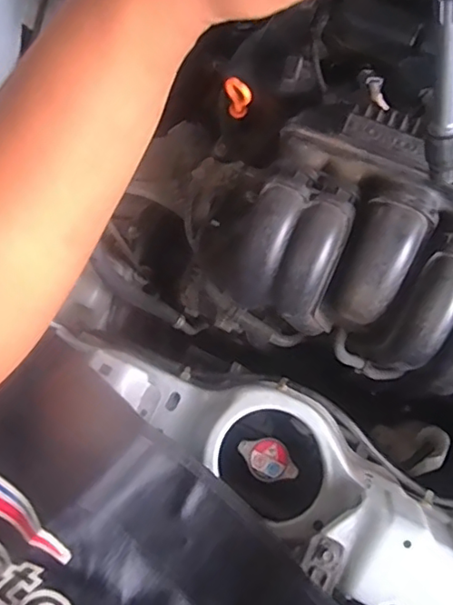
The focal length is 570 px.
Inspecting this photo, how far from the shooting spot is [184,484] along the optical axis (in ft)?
1.776

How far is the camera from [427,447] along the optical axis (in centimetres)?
71.4

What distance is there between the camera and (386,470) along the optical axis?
0.614 m

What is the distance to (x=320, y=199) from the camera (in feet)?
1.756

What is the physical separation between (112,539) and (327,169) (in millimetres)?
398

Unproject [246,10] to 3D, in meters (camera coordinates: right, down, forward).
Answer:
(0.007, -0.107, 0.201)

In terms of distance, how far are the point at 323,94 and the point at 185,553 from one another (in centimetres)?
48.9

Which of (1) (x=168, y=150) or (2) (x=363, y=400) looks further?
(2) (x=363, y=400)

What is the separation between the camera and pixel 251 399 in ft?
1.900

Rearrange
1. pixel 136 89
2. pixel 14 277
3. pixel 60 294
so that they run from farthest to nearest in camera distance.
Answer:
pixel 60 294 > pixel 14 277 > pixel 136 89

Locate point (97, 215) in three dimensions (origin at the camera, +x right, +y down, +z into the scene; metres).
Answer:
(-0.061, -0.042, 0.269)

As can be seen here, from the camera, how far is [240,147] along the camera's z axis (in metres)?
0.630

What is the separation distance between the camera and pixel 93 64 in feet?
0.721

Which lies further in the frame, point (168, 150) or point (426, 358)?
point (168, 150)

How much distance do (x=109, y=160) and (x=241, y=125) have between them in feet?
1.329

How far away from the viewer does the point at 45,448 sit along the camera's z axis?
536 mm

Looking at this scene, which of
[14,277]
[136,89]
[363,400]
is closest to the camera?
[136,89]

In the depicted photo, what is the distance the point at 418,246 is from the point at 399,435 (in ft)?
1.044

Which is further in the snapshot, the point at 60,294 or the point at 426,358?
the point at 426,358

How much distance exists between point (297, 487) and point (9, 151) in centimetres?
53.8

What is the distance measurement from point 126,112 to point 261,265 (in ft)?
1.069

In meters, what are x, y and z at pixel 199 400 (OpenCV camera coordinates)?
(-0.028, 0.100, 0.603)

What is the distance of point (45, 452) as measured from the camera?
53.5 cm
